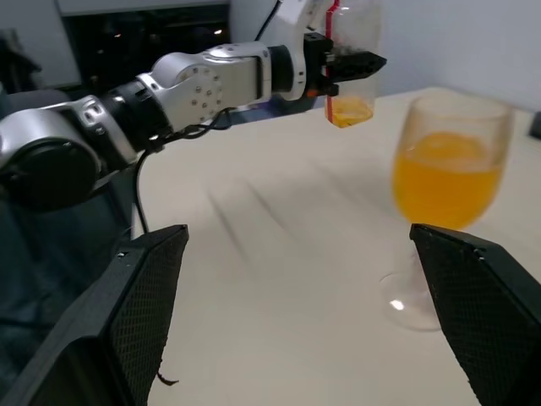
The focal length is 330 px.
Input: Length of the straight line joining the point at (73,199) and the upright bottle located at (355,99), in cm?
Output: approximately 31.0 centimeters
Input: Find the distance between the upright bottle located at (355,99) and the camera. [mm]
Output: approximately 389 millimeters
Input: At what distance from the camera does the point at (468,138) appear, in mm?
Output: approximately 194 millimeters
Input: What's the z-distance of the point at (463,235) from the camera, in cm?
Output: approximately 8.5 centimeters
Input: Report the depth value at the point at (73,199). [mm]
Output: approximately 261 millimeters
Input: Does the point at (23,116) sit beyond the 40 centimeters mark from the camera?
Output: no
